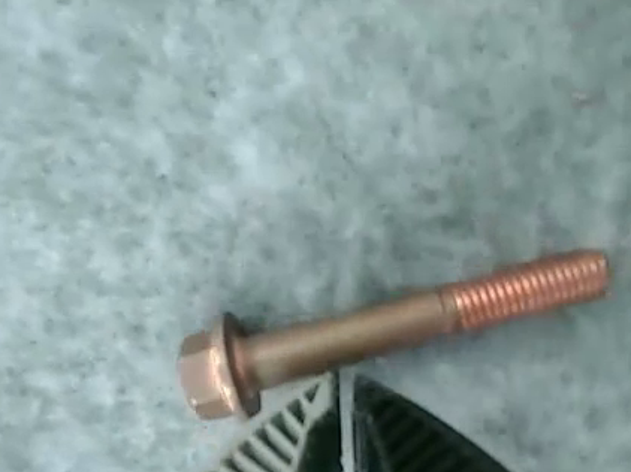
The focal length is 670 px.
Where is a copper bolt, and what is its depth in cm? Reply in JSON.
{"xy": [226, 363], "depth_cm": 11.7}
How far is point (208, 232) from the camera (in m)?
0.12
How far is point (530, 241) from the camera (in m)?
0.12
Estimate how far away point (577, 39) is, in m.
0.11
